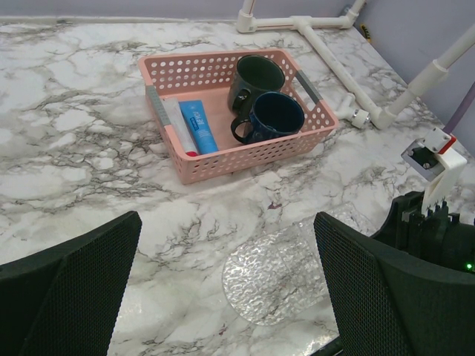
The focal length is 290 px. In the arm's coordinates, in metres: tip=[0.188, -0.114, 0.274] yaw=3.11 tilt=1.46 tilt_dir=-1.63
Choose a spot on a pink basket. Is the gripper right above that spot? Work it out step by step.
Pink basket: at (191, 76)
Going straight down, the gripper lands at: (178, 309)
Offset right in the image ≈ -0.027 m (as if seen from straight overhead; perspective puts the point's pixel right of the landing spot)
Offset up in the image ≈ 0.385 m
Image right, in the arm's axes = (cos(yaw), sin(yaw)) = (cos(3.11), sin(3.11)) = (-1.000, 0.032)
Image up, in the arm's axes = (-sin(yaw), cos(yaw)) = (-0.032, -1.000)
Move = offset right × image right + offset up × image up = -0.027 × (-1.000, 0.032) + 0.385 × (-0.032, -1.000) = (0.015, -0.386) m
Target = tip + move = (0.188, -0.114) + (0.015, -0.386) = (0.203, -0.500) m
Length of the move = √(0.015² + (-0.386)²) = 0.386 m
Lined up (within 0.02 m)? 0.386 ≥ 0.02, so no
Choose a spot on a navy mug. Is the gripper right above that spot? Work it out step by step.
Navy mug: at (276, 116)
Going straight down, the gripper lands at: (178, 309)
Offset right in the image ≈ 0.130 m
Offset up in the image ≈ 0.317 m
Image right, in the arm's axes = (cos(yaw), sin(yaw)) = (cos(3.11), sin(3.11)) = (-1.000, 0.032)
Image up, in the arm's axes = (-sin(yaw), cos(yaw)) = (-0.032, -1.000)
Move = offset right × image right + offset up × image up = 0.130 × (-1.000, 0.032) + 0.317 × (-0.032, -1.000) = (-0.140, -0.313) m
Target = tip + move = (0.188, -0.114) + (-0.140, -0.313) = (0.048, -0.427) m
Length of the move = √((-0.140)² + (-0.313)²) = 0.343 m
Lined up (within 0.02 m)? 0.343 ≥ 0.02, so no
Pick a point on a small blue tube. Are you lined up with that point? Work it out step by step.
Small blue tube: at (191, 109)
Going straight down, the gripper lands at: (178, 309)
Offset right in the image ≈ -0.018 m (as if seen from straight overhead; perspective puts the point's pixel right of the landing spot)
Offset up in the image ≈ 0.325 m
Image right, in the arm's axes = (cos(yaw), sin(yaw)) = (cos(3.11), sin(3.11)) = (-1.000, 0.032)
Image up, in the arm's axes = (-sin(yaw), cos(yaw)) = (-0.032, -1.000)
Move = offset right × image right + offset up × image up = -0.018 × (-1.000, 0.032) + 0.325 × (-0.032, -1.000) = (0.008, -0.326) m
Target = tip + move = (0.188, -0.114) + (0.008, -0.326) = (0.196, -0.440) m
Length of the move = √(0.008² + (-0.326)²) = 0.326 m
Lined up (within 0.02 m)? 0.326 ≥ 0.02, so no
